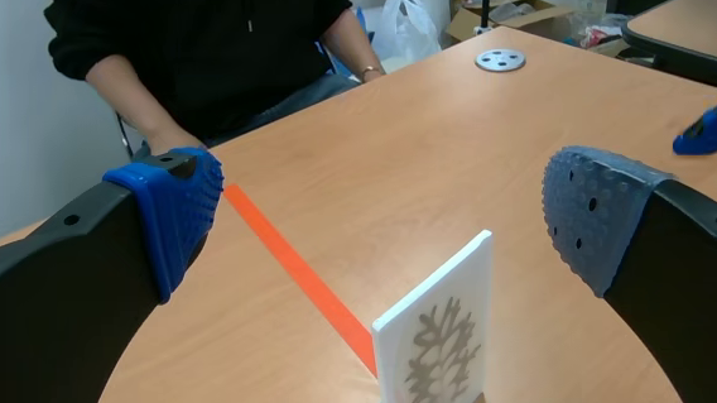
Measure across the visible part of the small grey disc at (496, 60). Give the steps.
True size ≈ 7.6 cm
Endpoints: (476, 60), (525, 60)
Apparent size = 525 − 476 = 49 px
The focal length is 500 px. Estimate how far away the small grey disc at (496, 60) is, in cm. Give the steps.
Depth = focal length × true size / apparent size = 500 × 7.6 / 49 = 77.6 cm
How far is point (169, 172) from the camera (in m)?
0.099
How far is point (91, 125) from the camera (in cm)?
104.2
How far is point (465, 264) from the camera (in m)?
0.264
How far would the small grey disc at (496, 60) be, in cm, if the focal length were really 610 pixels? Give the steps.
Depth = focal length × true size / apparent size = 610 × 7.6 / 49 = 94.6 cm
